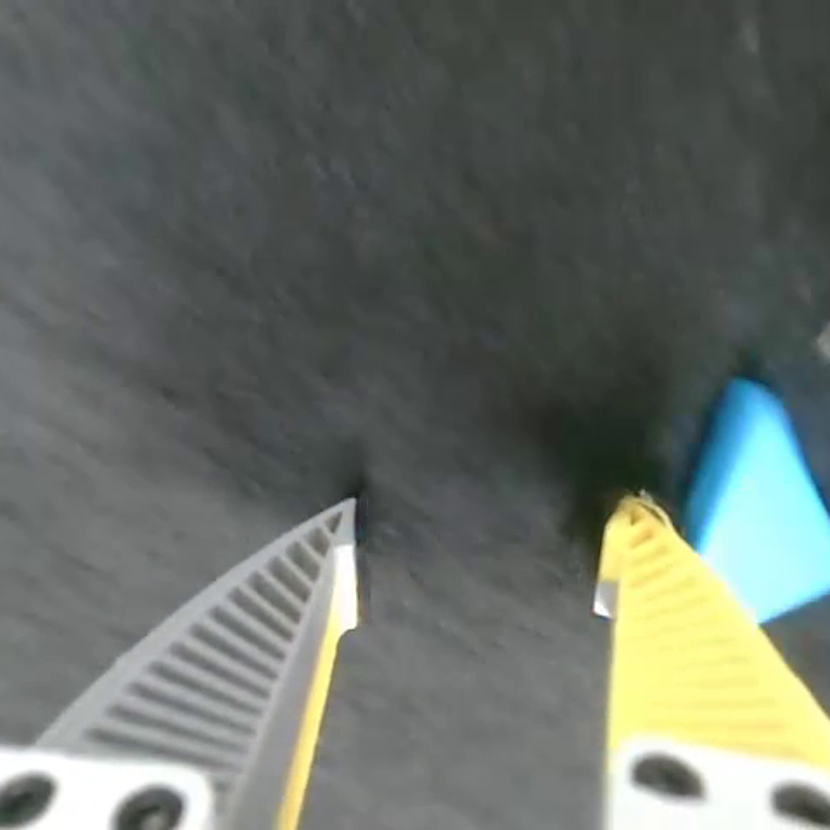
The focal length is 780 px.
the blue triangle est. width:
1.9 centimeters
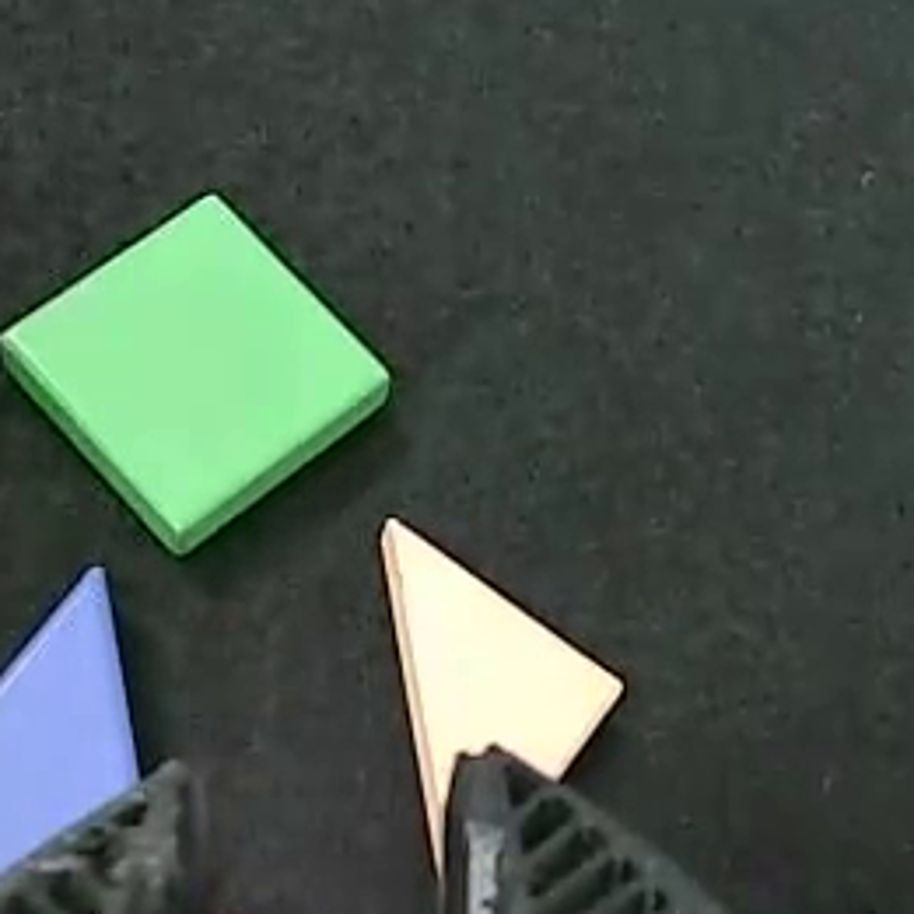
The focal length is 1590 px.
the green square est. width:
3.6 centimeters
